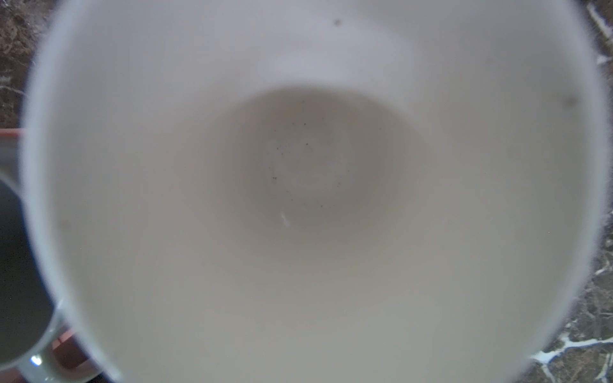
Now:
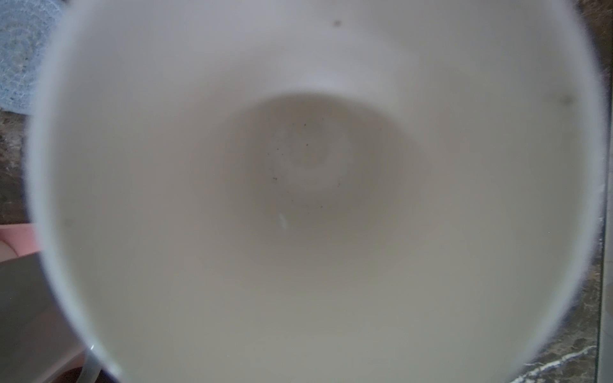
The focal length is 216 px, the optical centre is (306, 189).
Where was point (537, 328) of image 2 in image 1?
moved
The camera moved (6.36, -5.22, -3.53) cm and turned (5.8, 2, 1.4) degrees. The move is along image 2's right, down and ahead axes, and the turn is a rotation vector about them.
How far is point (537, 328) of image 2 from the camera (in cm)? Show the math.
Match in image 1: it moved, so can't triangulate
Depth ~ 5.3 cm
